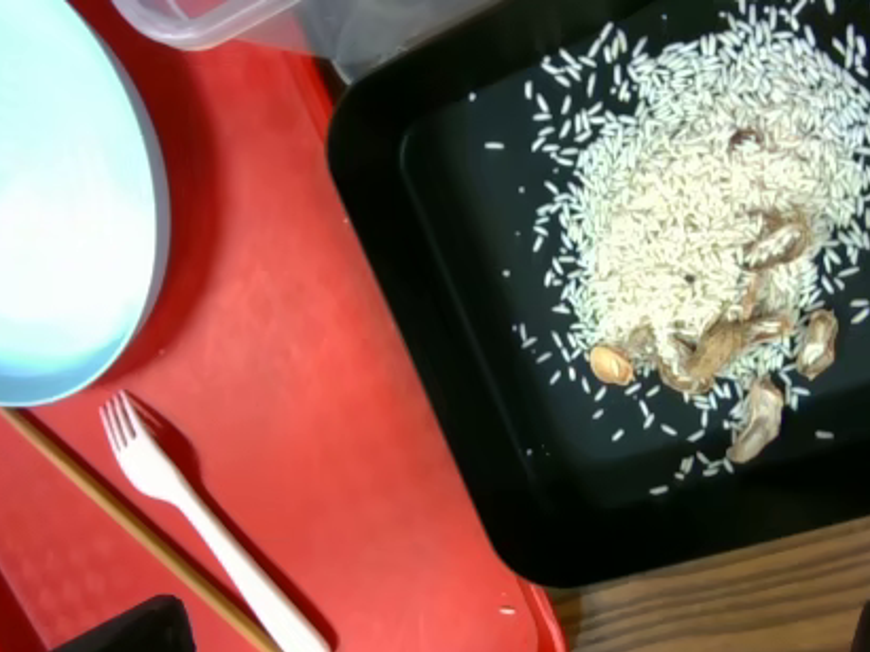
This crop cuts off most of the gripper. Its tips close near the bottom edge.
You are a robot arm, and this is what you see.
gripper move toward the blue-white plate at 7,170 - 221 mm left / 32 mm up / 227 mm forward.
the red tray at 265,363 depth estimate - 291 mm.
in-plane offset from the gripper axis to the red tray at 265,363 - 110 mm left / 43 mm down.
